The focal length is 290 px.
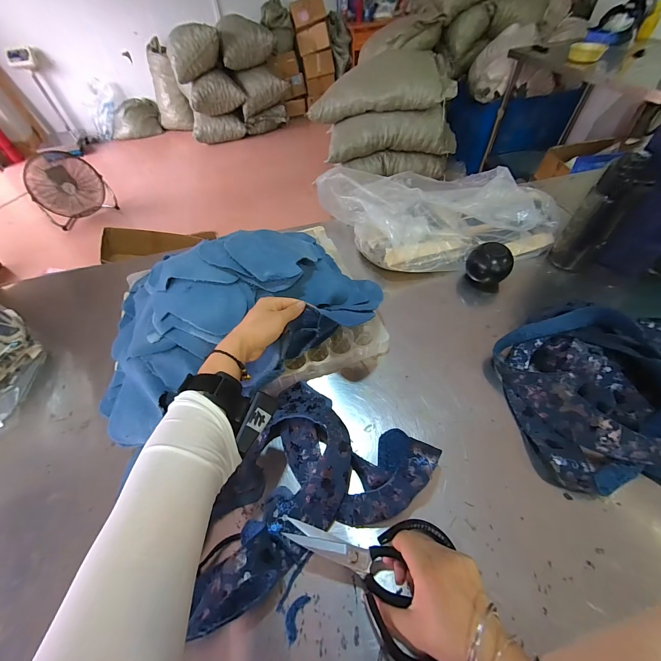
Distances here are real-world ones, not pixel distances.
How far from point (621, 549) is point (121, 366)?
2.250 ft

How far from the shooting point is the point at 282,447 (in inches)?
16.44

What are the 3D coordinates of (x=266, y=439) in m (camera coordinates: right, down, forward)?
(-0.091, 0.155, 0.415)

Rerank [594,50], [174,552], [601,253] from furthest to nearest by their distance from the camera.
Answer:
[594,50], [601,253], [174,552]

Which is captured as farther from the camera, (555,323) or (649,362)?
(555,323)

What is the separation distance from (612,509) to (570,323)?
0.253 m

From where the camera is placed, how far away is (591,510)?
1.168 feet

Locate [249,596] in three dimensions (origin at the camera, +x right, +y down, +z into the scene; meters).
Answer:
(-0.081, 0.268, 0.293)

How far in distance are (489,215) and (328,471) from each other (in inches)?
25.11

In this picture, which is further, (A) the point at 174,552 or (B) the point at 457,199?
(B) the point at 457,199

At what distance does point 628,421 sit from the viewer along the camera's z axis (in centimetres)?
39.9

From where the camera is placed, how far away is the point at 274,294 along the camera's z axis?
44.7 cm

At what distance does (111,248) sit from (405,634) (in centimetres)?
210.7

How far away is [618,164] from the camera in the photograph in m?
0.494

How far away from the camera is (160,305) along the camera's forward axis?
43.3cm

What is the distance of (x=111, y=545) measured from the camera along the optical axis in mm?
191

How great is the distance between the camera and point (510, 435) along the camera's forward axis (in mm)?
420

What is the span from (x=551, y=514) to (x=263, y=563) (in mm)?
342

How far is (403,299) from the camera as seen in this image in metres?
0.599

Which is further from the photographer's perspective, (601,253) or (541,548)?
(601,253)

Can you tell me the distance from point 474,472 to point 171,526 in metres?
0.356

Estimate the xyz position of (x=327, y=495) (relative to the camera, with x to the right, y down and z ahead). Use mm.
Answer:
(-4, 206, 363)

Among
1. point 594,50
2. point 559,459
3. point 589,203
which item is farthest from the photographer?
point 594,50
